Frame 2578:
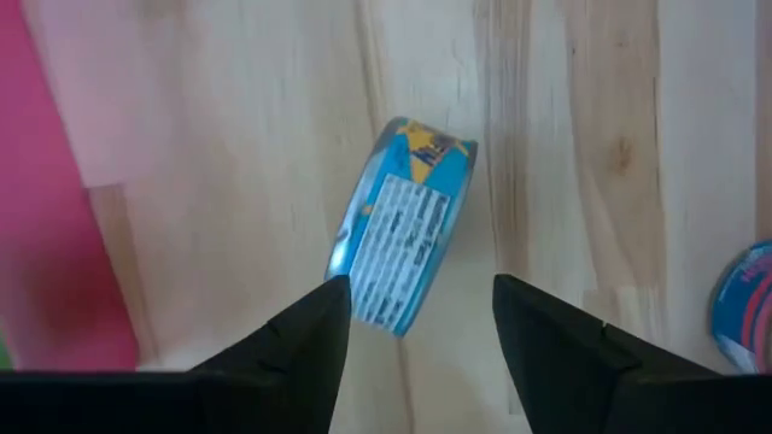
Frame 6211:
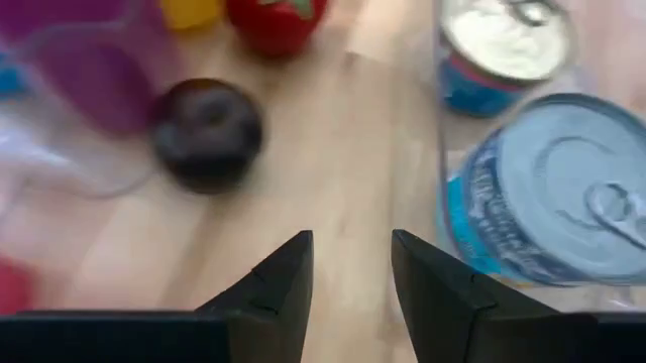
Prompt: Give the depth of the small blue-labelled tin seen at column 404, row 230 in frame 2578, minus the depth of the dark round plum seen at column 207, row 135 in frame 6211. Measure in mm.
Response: -21 mm

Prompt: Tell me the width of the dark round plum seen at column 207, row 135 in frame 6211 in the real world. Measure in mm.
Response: around 50 mm

